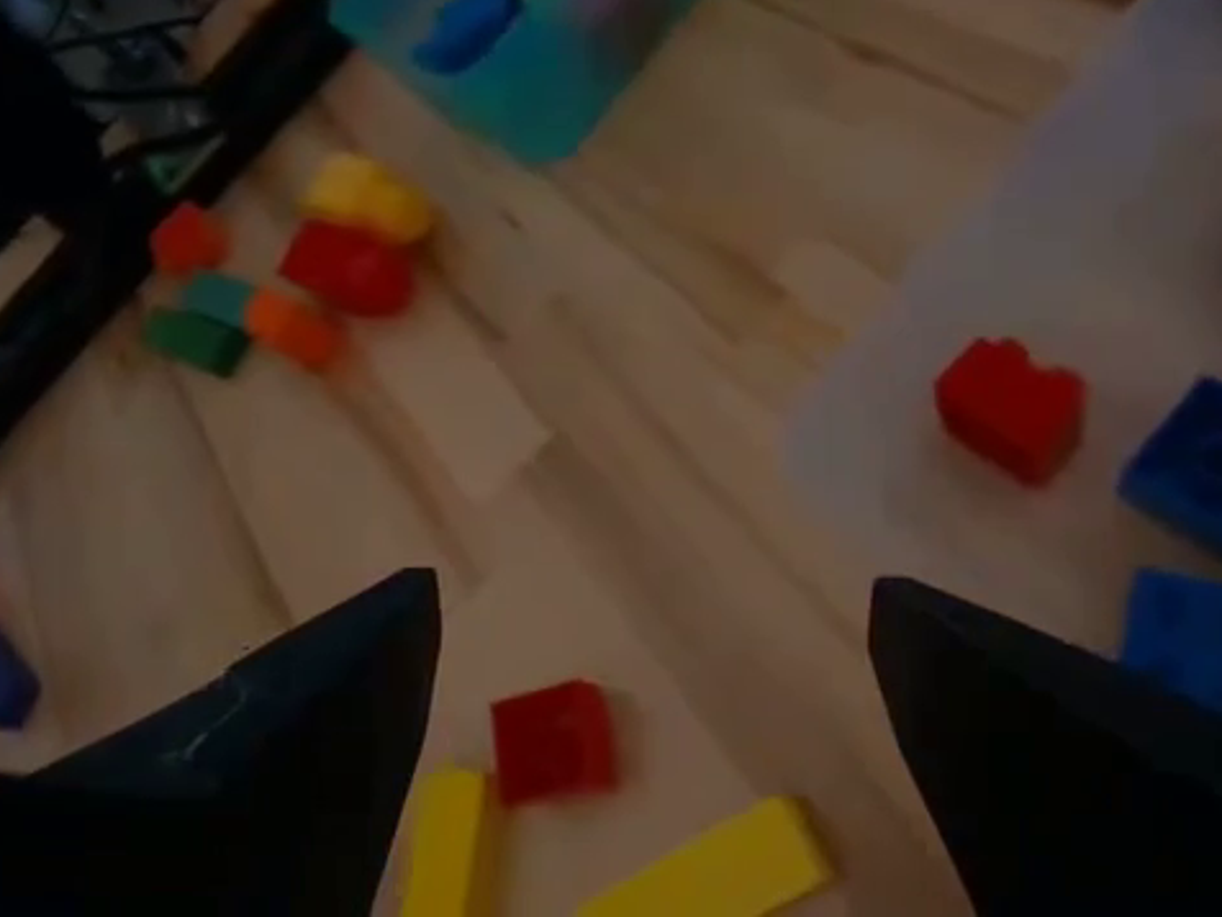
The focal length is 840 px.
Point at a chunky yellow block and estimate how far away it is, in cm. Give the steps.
Pixel: (358, 196)
Edge pixels: (313, 178), (433, 216)
Span in the image = √((433 - 313)² + (216 - 178)²) = 126 px
Physical span ≈ 6.1 cm
Depth = focal length × physical span / span in the image = 840 × 6.1 / 126 = 40.7 cm
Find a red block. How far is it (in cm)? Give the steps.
Pixel: (1007, 401)
Edge pixels: (981, 453), (1034, 368)
Span in the image = √((1034 - 981)² + (453 - 368)²) = 100 px
Physical span ≈ 2.7 cm
Depth = focal length × physical span / span in the image = 840 × 2.7 / 100 = 22.7 cm
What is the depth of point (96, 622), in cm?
41.0
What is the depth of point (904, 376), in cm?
26.3
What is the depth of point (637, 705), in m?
0.266
